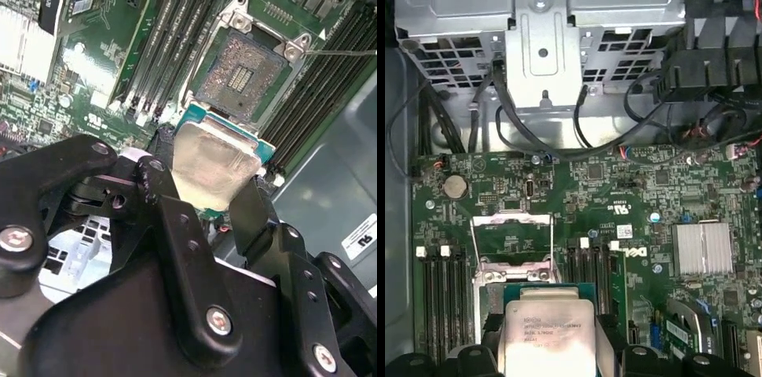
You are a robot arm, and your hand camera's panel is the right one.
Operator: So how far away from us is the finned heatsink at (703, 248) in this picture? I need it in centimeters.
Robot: 26.8 cm
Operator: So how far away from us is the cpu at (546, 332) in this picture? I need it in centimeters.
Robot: 15.5 cm
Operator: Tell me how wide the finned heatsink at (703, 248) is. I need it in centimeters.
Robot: 4.7 cm
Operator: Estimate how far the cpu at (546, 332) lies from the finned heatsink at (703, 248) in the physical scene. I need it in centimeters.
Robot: 17.8 cm
